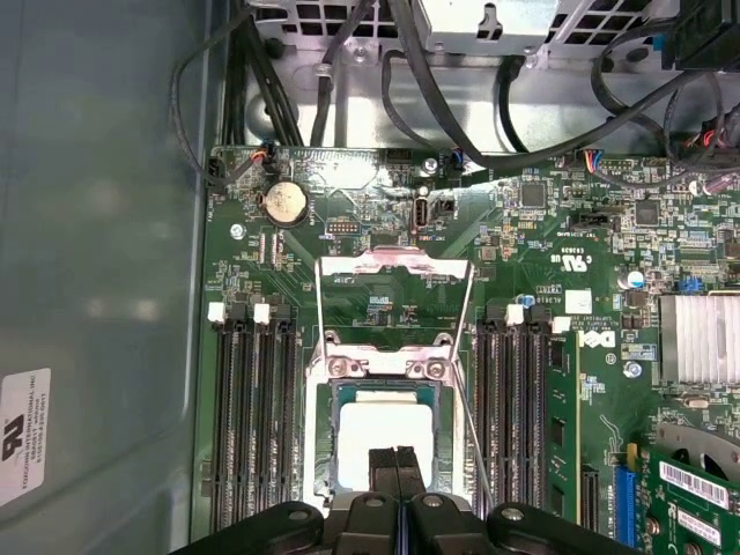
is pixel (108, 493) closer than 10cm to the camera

no

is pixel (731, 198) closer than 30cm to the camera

yes

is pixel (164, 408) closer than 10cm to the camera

no

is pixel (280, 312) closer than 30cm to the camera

yes

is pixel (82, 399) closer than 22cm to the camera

yes

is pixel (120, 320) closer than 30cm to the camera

yes

